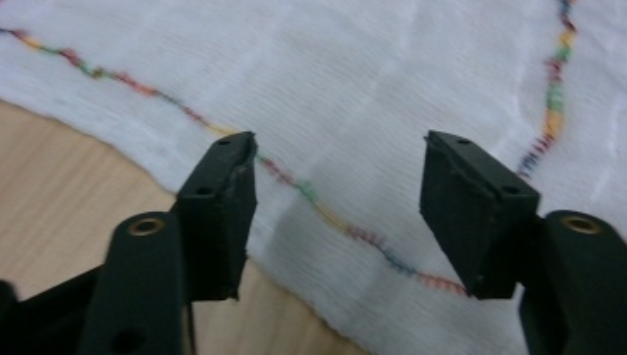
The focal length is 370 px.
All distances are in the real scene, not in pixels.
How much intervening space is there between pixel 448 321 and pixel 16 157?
16.6 cm

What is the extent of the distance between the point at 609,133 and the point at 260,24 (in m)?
0.139

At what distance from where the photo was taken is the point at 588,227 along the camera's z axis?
7.3 centimetres

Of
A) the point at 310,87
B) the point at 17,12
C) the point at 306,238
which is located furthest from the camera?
the point at 17,12

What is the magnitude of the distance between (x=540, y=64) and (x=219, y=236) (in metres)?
0.137

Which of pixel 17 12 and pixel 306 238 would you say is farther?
pixel 17 12

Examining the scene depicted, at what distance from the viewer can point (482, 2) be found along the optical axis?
0.154 meters

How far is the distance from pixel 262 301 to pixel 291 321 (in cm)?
1.1

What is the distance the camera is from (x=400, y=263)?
0.384 feet

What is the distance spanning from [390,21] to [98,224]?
5.42 inches

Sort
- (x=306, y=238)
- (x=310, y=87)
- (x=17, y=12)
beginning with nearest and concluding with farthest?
(x=306, y=238)
(x=310, y=87)
(x=17, y=12)

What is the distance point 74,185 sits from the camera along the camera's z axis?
5.33 inches

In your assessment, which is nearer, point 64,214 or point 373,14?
point 64,214

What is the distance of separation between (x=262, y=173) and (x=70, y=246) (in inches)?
2.76

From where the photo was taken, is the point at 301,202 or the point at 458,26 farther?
the point at 458,26

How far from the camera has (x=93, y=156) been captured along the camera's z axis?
0.457ft

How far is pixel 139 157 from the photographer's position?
0.138 metres

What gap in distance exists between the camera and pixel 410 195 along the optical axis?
12.5cm

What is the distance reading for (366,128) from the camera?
13.6 cm

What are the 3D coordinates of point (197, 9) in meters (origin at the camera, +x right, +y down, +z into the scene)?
(-0.052, -0.076, 0.164)

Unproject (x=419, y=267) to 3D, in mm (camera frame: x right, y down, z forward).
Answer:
(33, 28, 116)

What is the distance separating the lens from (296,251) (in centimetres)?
12.1

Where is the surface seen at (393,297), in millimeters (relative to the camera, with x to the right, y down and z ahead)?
(25, 37, 113)
